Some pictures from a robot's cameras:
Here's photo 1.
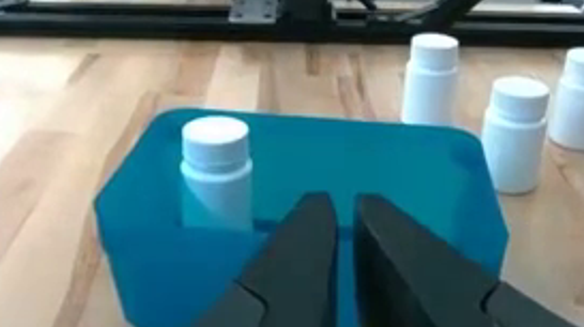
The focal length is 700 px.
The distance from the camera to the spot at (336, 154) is 422 millimeters.
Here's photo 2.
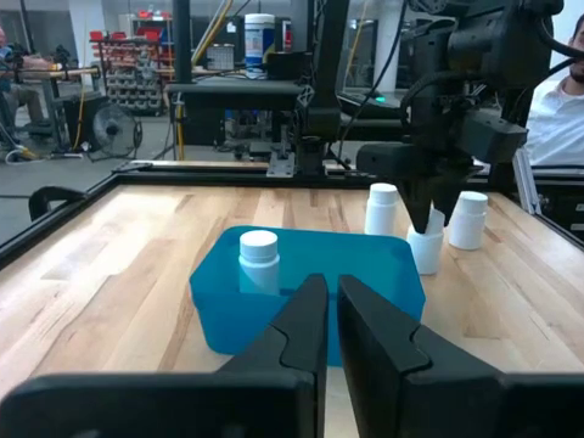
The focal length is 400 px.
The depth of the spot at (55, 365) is 336 millimeters.
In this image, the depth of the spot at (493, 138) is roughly 353 millimeters.
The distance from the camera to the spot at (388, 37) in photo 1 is 797 millimeters.
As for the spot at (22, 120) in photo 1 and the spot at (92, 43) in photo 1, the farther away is the spot at (92, 43) in photo 1.
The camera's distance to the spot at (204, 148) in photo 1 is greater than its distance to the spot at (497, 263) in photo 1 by 54 millimeters.
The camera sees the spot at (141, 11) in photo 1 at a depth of 826 millimeters.
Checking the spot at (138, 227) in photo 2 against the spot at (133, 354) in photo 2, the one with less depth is the spot at (133, 354) in photo 2.
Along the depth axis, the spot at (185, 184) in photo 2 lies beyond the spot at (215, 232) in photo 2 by 211 millimeters.
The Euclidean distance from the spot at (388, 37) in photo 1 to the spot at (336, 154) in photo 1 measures 409 millimeters.
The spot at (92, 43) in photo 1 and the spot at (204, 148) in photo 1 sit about 444 millimeters from each other.
